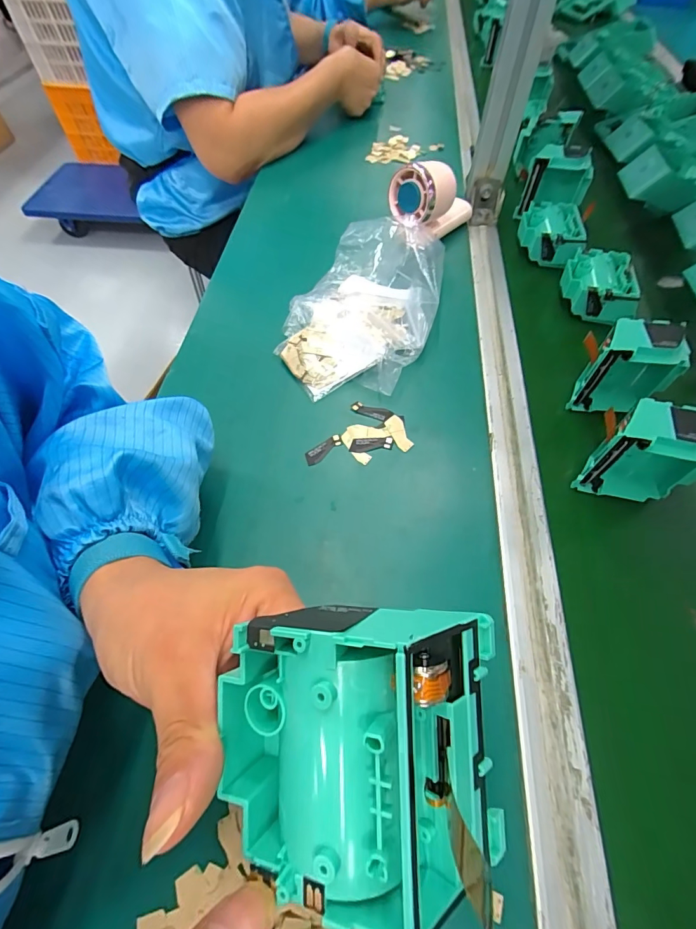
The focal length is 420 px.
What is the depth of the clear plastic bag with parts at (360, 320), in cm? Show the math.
Opposite edges: (427, 233), (308, 395)
Real size ≈ 20.4 cm
Size in pixels = √((427 − 308)² + (395 − 233)²) = 201 px
Depth = focal length × real size ÷ size in pixels = 420 × 20.4 ÷ 201 = 42.6 cm
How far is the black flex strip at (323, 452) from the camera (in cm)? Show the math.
Opposite edges: (306, 461), (341, 439)
Real size ≈ 3.5 cm
Size in pixels = √((341 − 306)² + (461 − 439)²) = 41 px
Depth = focal length × real size ÷ size in pixels = 420 × 3.5 ÷ 41 = 35.9 cm
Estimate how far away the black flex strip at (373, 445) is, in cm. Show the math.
Opposite edges: (350, 446), (393, 444)
Real size ≈ 3.6 cm
Size in pixels = √((393 − 350)² + (446 − 444)²) = 43 px
Depth = focal length × real size ÷ size in pixels = 420 × 3.6 ÷ 43 = 35.2 cm
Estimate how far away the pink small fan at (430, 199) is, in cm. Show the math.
Opposite edges: (388, 207), (471, 207)
Real size ≈ 9.6 cm
Size in pixels = 471 − 388 = 83 px
Depth = focal length × real size ÷ size in pixels = 420 × 9.6 ÷ 83 = 48.6 cm
